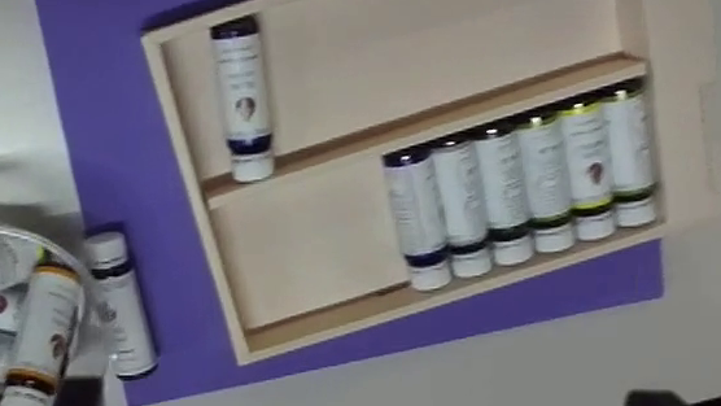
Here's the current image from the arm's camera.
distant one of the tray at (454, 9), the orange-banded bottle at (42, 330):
The tray
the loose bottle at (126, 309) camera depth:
48 cm
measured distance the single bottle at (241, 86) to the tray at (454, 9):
12 cm
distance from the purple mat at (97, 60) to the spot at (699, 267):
38 cm
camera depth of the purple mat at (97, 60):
47 cm
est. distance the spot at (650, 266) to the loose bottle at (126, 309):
31 cm
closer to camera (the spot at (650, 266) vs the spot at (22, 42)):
The spot at (22, 42)
